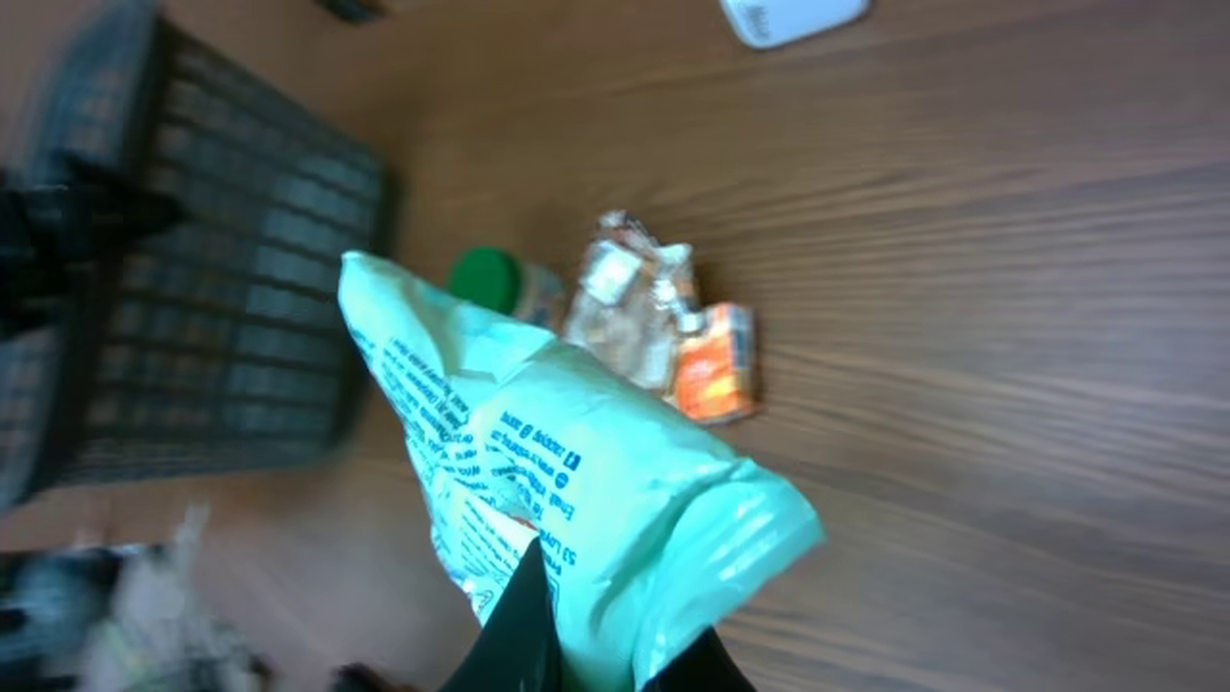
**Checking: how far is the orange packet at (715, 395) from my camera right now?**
402 mm.

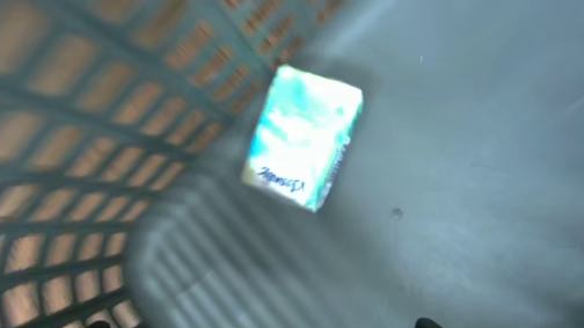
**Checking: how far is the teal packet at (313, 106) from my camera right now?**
221 mm.

